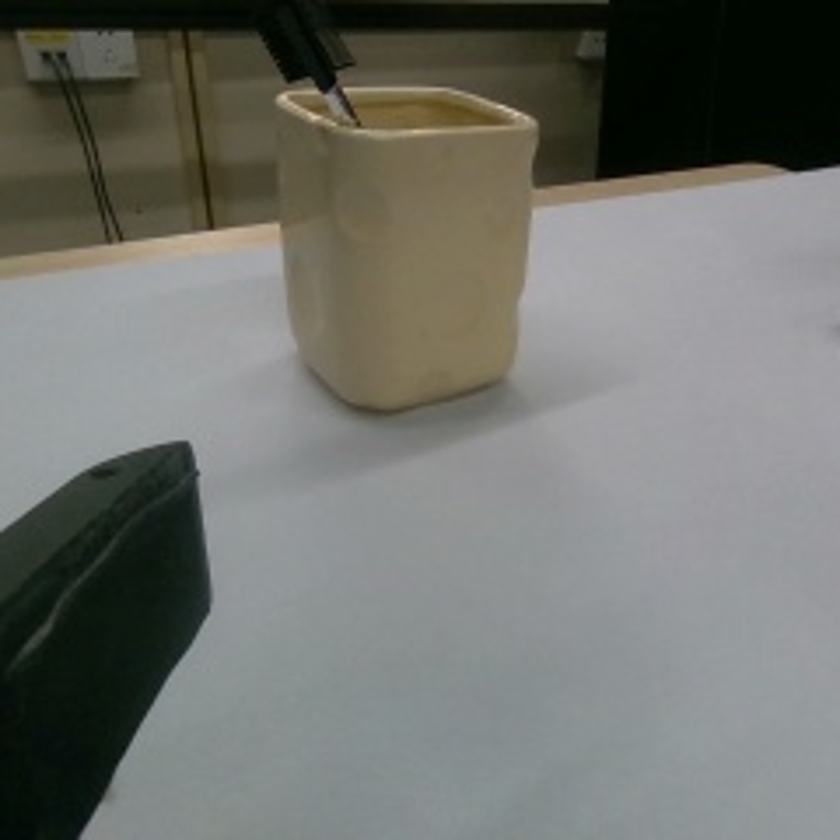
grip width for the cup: 9.4 cm
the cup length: 13.5 cm
